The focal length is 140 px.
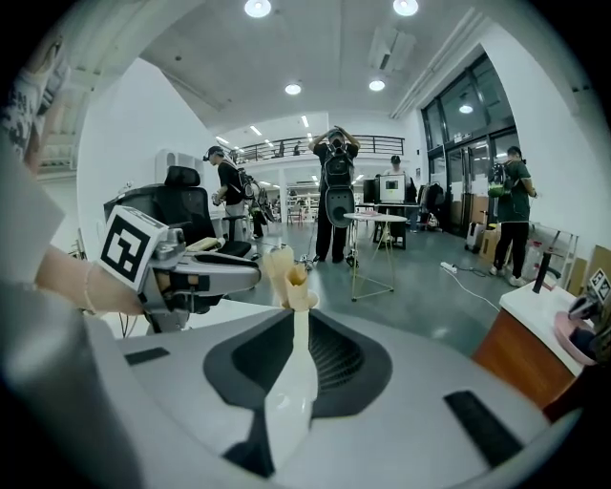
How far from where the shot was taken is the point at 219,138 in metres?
5.743

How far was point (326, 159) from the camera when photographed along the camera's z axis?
1.460m

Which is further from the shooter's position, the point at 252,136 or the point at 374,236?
the point at 252,136

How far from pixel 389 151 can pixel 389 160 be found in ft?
1.395

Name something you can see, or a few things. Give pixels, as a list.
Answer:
- pale toothbrush packet (289, 402)

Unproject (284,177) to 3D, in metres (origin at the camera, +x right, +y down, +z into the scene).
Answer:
(-0.861, -2.577, 5.534)

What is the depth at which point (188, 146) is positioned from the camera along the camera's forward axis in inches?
83.78

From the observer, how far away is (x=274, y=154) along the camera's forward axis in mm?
5588

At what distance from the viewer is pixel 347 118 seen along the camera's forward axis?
15.816 feet

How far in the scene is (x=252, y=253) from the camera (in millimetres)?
2345

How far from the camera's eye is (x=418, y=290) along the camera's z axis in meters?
1.095

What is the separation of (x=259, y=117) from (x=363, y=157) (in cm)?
480.6

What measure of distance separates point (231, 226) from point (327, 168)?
1.181 meters

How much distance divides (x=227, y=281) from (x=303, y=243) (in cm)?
270.9

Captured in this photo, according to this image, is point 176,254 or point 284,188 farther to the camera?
point 284,188

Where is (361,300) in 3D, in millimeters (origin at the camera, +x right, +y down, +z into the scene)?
(465, 497, 1088)

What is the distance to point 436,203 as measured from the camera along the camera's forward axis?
3.179 m

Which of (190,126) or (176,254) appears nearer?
(176,254)
